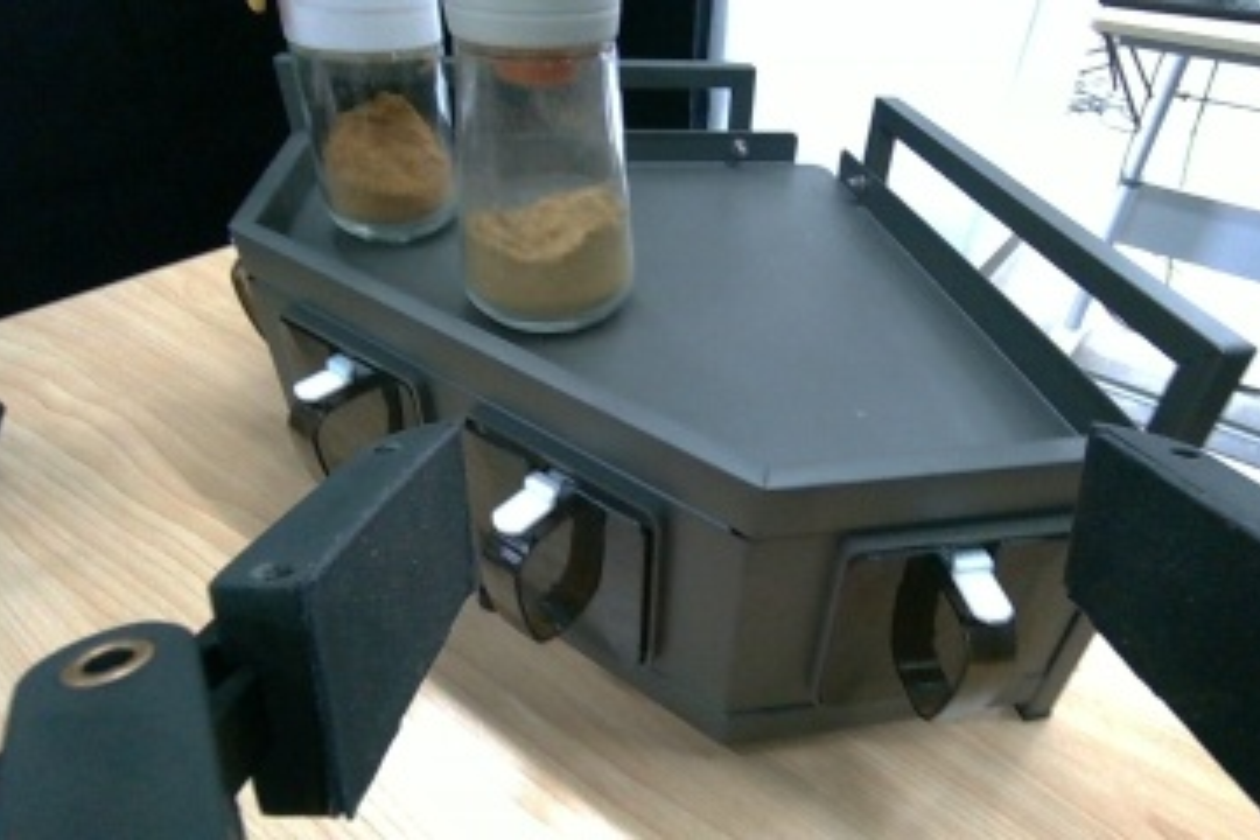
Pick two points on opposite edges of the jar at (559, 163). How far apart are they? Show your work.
Real size ≈ 5.0 cm
Edge pixels: (460, 168), (621, 160)
Apparent size = √((621 - 460)² + (168 - 160)²) = 161 px
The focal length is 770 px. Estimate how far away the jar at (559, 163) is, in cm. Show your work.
Distance from the camera = focal length × real size / apparent size = 770 × 5.0 / 161 = 23.9 cm
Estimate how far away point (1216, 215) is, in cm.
161.2
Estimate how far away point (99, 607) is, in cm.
28.1
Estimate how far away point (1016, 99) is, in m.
1.727
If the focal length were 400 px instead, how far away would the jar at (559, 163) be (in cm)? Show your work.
Distance from the camera = focal length × real size / apparent size = 400 × 5.0 / 161 = 12.4 cm
